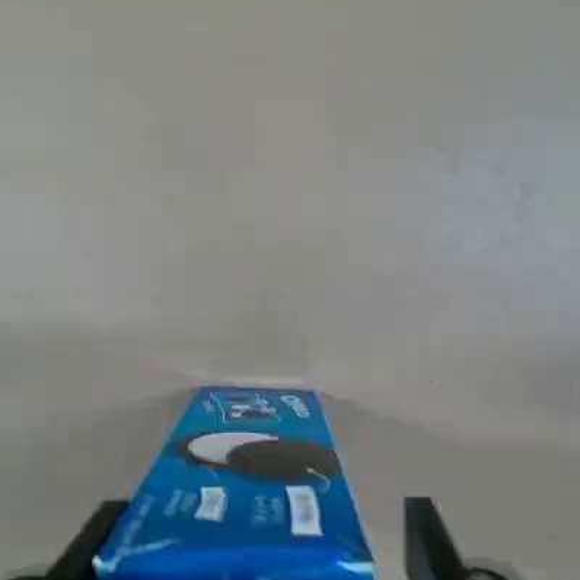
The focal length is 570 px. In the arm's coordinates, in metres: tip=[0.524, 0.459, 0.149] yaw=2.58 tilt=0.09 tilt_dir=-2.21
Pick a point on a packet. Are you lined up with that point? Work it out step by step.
Packet: at (245, 529)
Spot straight below the gripper: (272, 510)
Offset right in the image ≈ -0.005 m
Offset up in the image ≈ 0.003 m
Image right, in the arm's axes = (cos(yaw), sin(yaw)) = (cos(2.58), sin(2.58)) = (-0.846, 0.533)
Image up, in the arm's axes = (-sin(yaw), cos(yaw)) = (-0.533, -0.846)
Move = offset right × image right + offset up × image up = -0.005 × (-0.846, 0.533) + 0.003 × (-0.533, -0.846) = (0.003, -0.005) m
Target = tip + move = (0.524, 0.459) + (0.003, -0.005) = (0.527, 0.454) m
Length of the move = √(0.003² + (-0.005)²) = 0.006 m
Lined up (within 0.02 m)? 0.006 < 0.02, so yes
